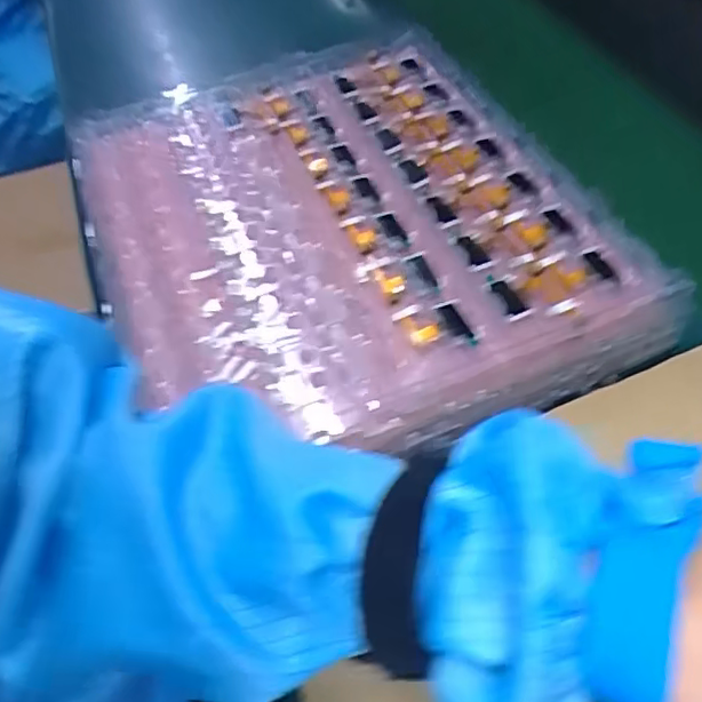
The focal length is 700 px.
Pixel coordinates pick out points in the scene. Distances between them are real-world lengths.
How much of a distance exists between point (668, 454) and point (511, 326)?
0.685 feet

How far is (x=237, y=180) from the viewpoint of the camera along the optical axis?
517 mm

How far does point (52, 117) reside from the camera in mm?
1148

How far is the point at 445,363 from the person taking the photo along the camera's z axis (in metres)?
0.376

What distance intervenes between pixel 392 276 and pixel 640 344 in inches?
5.92

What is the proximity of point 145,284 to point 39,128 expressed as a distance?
87.4 centimetres

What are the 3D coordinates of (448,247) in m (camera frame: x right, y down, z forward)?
(0.062, -0.066, 0.442)

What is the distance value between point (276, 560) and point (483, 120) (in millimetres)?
428

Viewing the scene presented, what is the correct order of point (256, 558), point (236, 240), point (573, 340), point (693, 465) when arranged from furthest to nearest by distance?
point (236, 240)
point (573, 340)
point (256, 558)
point (693, 465)

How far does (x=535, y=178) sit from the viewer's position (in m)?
0.474

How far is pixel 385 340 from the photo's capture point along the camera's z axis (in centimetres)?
39.3

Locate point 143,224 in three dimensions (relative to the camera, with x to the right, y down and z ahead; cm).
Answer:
(-14.7, -9.0, 50.5)

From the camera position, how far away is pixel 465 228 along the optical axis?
1.470 feet

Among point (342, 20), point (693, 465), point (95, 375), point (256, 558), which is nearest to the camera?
point (693, 465)

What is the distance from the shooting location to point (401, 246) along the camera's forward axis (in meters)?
0.447

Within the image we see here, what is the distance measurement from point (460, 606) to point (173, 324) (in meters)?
0.298

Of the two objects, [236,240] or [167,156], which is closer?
[236,240]

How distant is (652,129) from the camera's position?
3.875 feet

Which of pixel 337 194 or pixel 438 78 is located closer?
pixel 337 194

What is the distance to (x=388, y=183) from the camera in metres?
0.497

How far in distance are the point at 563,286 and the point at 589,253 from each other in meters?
0.036

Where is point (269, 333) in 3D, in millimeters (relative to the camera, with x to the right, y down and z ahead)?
(-48, -11, 412)

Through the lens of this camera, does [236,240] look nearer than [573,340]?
No
